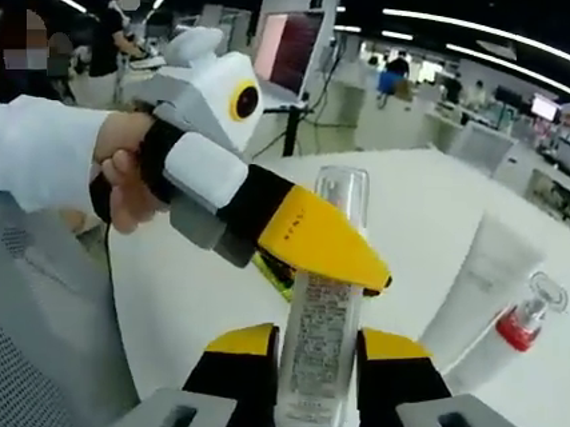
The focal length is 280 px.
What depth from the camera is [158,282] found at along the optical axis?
0.313 metres

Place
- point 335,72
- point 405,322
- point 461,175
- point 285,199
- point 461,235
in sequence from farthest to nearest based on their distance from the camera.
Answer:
1. point 335,72
2. point 461,175
3. point 461,235
4. point 405,322
5. point 285,199

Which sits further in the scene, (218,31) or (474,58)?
(474,58)

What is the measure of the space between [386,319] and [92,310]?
1.139 feet

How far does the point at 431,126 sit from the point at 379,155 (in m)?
1.926

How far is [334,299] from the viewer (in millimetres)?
103

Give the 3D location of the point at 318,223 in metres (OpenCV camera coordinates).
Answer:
(0.012, 0.004, 0.098)

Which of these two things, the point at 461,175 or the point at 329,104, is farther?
the point at 329,104

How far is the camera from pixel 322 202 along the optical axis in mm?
100

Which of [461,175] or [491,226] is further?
[461,175]

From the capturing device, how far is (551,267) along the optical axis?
16.66 inches

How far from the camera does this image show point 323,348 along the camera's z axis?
95 mm

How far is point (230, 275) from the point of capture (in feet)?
1.133

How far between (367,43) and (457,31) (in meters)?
1.927

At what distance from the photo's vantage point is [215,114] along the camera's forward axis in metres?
0.155

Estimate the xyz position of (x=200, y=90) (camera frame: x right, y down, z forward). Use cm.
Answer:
(-4.7, -6.6, 13.8)

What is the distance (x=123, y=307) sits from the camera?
0.271 m

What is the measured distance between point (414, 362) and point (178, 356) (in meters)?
0.239

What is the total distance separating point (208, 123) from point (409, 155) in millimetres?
911

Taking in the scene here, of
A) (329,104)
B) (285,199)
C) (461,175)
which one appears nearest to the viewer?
(285,199)

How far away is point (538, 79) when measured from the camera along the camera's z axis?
3.265m

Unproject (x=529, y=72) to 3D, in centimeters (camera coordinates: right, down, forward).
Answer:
(463.6, -271.0, 337.9)

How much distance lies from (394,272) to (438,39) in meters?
5.958
